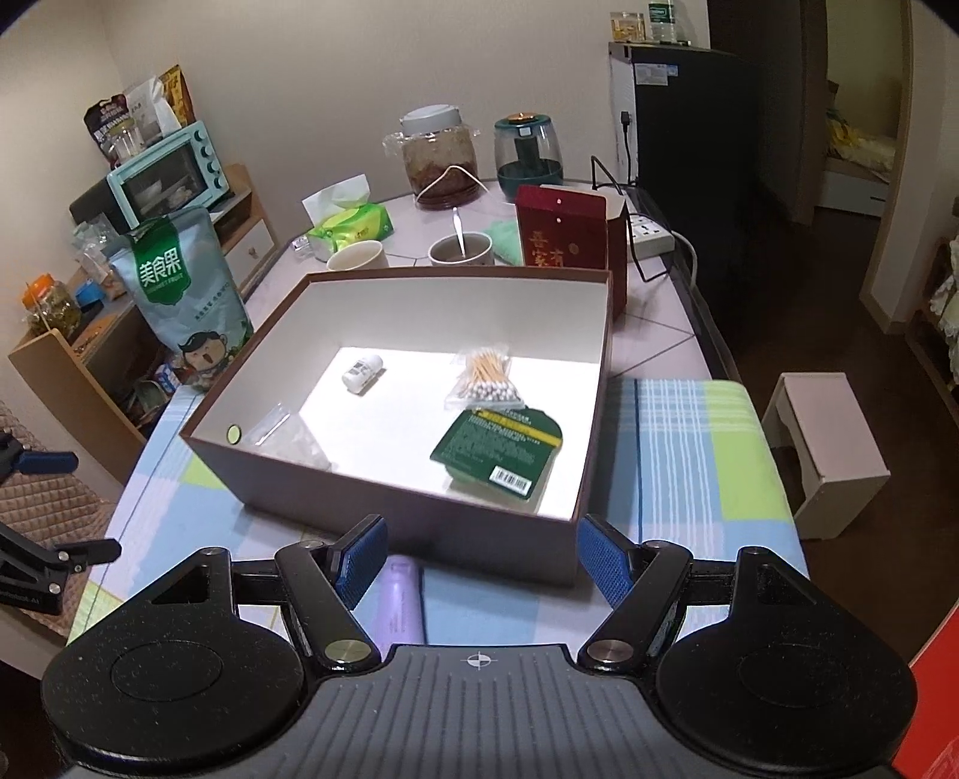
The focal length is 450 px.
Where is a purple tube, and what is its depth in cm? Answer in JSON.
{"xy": [397, 623], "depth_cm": 29.6}
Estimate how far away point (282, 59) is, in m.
0.880
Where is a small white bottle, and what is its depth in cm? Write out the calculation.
Position in the image: (367, 366)
Endpoints: (347, 388), (379, 356)
Size in pixels = √((379 - 347)² + (388 - 356)²) = 45 px
Physical size ≈ 5.2 cm
Distance = focal length · physical size / size in pixels = 450 · 5.2 / 45 = 52.0 cm
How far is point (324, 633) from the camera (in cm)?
6.1
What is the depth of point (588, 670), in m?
0.054
